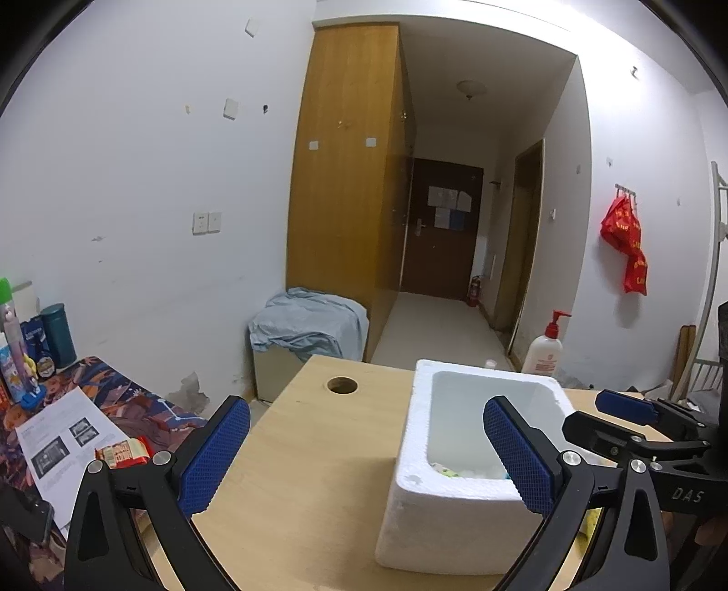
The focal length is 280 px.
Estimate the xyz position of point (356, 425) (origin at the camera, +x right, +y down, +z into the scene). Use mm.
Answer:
(-15, 175, 427)

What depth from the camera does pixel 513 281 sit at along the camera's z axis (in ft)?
9.048

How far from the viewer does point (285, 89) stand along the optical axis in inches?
46.87

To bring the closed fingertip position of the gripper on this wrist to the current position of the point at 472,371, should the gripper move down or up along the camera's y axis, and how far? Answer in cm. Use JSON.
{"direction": "down", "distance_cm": 2.6}

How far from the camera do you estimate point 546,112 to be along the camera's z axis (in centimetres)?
155.1

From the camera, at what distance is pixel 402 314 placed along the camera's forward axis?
327.6 centimetres

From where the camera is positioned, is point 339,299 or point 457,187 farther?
point 457,187

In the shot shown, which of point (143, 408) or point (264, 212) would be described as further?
point (264, 212)

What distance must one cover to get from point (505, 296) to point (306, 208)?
91.50 inches

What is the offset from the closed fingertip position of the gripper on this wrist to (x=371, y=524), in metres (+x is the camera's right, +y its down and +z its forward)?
(0.008, 0.203, 0.126)

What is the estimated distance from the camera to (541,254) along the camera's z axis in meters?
1.925

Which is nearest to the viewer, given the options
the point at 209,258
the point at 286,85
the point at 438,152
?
the point at 209,258

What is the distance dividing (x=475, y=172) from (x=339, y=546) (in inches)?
170.90

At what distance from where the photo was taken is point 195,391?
1.037 metres

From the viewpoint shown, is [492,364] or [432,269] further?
[432,269]

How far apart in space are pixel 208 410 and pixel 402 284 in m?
3.515

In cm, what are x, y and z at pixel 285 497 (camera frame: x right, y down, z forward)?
(-9.7, 22.0, 28.0)

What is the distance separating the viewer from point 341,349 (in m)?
1.392

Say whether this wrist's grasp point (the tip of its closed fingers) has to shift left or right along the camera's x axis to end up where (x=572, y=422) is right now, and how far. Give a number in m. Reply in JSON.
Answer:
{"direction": "right", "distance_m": 0.116}

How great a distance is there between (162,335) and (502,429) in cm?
108.8

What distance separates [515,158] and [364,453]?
332.0 cm

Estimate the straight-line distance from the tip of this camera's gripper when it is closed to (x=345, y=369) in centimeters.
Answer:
46.9

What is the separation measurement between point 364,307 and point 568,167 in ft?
5.890

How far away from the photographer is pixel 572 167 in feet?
4.330

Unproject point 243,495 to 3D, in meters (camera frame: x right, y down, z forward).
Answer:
(-0.150, 0.220, 0.269)

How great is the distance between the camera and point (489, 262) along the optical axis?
3.476 m

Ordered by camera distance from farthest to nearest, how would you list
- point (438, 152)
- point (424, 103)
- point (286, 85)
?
point (438, 152) > point (424, 103) > point (286, 85)
